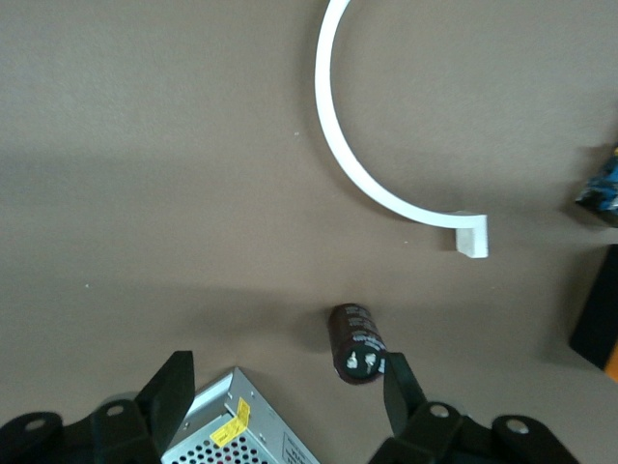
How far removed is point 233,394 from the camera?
22.5 centimetres

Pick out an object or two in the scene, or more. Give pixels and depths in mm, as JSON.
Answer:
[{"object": "capacitor", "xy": [356, 342], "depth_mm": 197}]

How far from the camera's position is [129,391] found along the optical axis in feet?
0.822

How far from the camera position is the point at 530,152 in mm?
225

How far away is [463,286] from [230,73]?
0.194 m

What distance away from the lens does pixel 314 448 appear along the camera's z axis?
0.866 feet

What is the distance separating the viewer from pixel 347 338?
20.1 centimetres

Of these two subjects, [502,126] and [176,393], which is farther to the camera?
[502,126]

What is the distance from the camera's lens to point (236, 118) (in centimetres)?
21.6

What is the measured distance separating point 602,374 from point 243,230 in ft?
0.874

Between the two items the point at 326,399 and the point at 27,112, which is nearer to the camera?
the point at 27,112

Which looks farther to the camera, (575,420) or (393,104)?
(575,420)

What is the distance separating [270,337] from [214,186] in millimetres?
104

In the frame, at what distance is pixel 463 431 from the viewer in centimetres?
10.4

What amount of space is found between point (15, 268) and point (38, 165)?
6.7cm

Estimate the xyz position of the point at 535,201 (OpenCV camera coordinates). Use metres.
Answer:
(0.139, -0.022, 0.232)

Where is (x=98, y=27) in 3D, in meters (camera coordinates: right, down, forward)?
(-0.117, -0.114, 0.203)

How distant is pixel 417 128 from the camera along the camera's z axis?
0.721 feet
